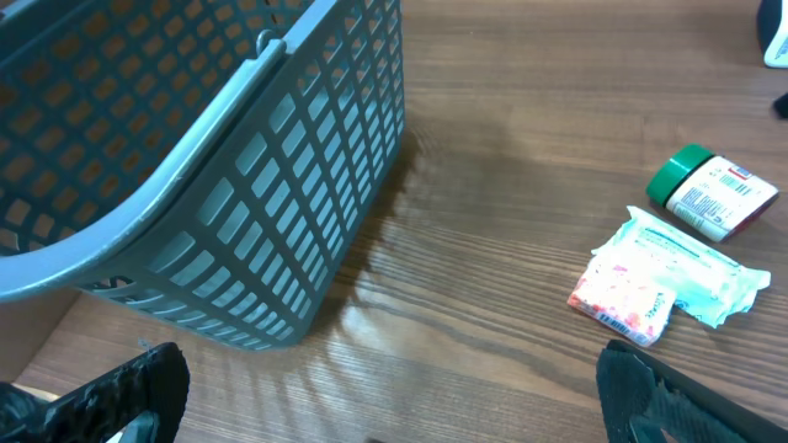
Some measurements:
wrist-cam vertical offset from the gripper's centerline to the basket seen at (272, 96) = Up: 3.7 cm
the basket along-axis offset from the jaw tips = 16.3 cm
distance from fingertips to the small jar = 41.4 cm
required lateral move for the basket = Left
distance, fingertips to the green lid = 42.8 cm
